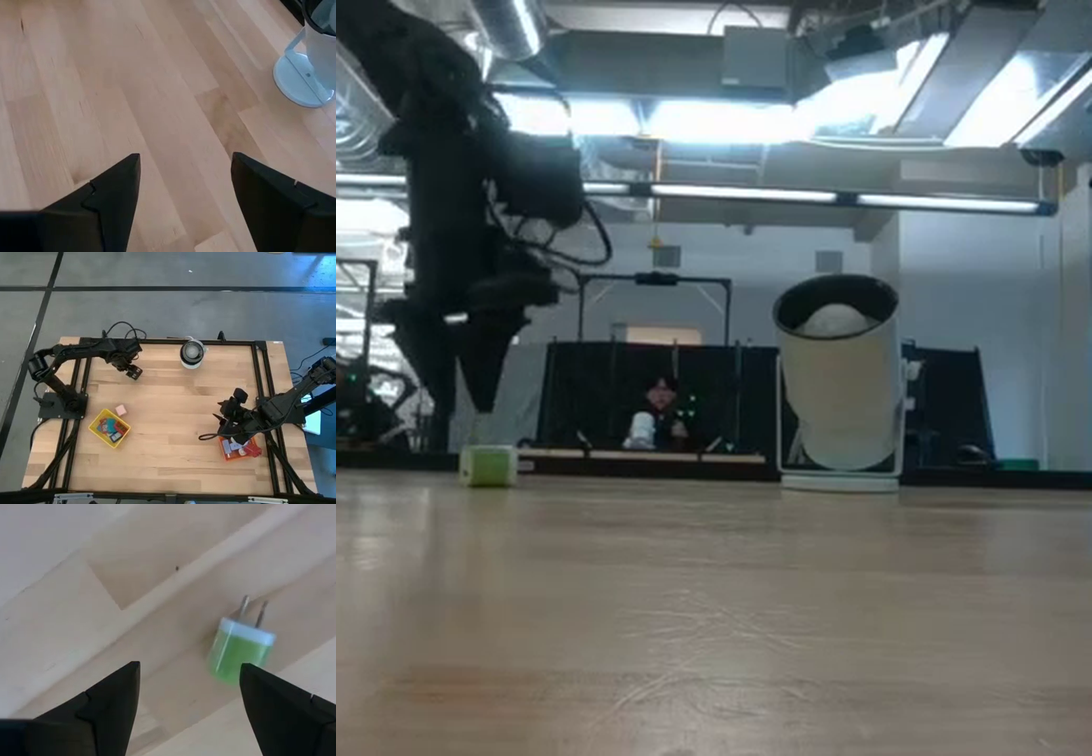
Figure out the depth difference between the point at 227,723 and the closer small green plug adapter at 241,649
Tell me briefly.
Around 2.5 cm, I think.

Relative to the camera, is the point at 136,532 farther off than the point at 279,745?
yes

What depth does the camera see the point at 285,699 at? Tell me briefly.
Roughly 7.2 cm from the viewpoint.

